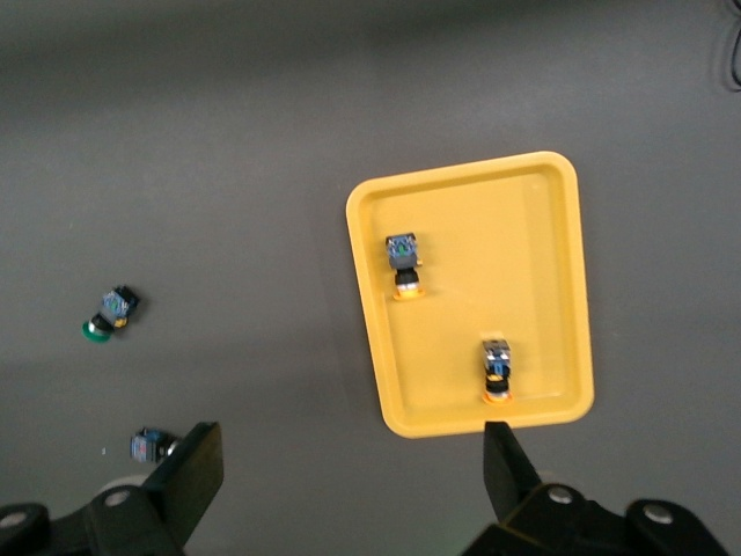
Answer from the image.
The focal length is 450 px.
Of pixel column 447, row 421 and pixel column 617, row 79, pixel column 447, row 421 is higher.
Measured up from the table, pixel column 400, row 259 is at 1.4 in.
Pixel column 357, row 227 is 1.2 in above the table.
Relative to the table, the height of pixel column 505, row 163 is 1.0 in.
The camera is 22.0 in above the table.
